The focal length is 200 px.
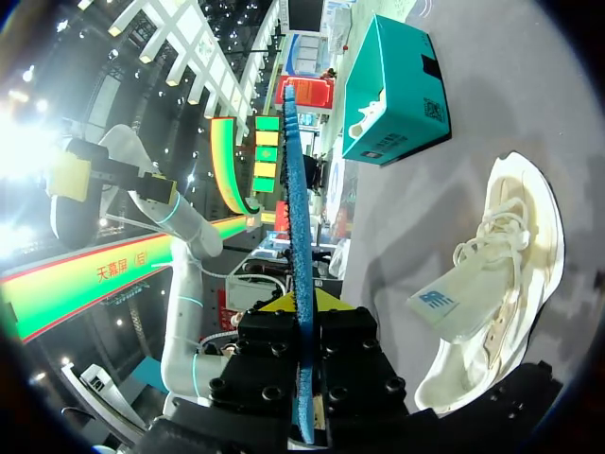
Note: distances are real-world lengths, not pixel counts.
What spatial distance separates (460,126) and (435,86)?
10.0 cm

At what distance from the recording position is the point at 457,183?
0.27m

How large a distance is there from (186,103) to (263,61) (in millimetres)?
4243

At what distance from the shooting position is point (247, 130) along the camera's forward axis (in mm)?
7577

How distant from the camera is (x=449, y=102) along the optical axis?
0.860ft

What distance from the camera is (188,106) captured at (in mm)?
5304

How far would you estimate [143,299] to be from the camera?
13.651 feet

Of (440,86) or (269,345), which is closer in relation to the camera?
(269,345)

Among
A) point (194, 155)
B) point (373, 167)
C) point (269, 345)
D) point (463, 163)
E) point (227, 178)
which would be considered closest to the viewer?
point (269, 345)

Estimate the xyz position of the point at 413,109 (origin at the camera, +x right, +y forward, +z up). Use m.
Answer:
(0.181, 0.269, 0.183)

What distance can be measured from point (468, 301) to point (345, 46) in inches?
275.30

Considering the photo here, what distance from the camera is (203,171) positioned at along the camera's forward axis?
6.94 meters

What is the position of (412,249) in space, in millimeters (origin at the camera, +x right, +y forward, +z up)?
(235, 398, -71)

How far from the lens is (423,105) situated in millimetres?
268

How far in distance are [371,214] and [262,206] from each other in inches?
297.88

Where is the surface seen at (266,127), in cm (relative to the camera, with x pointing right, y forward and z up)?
(-163.3, 741.2, 362.8)

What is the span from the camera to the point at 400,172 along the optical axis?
49.1 centimetres

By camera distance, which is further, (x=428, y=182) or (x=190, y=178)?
(x=190, y=178)

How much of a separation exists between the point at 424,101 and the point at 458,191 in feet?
0.55

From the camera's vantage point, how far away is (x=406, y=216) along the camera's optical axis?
1.447 feet

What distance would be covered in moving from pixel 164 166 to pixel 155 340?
575.3cm

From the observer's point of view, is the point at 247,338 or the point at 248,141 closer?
the point at 247,338

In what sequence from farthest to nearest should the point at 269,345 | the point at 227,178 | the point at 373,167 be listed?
the point at 227,178 → the point at 373,167 → the point at 269,345
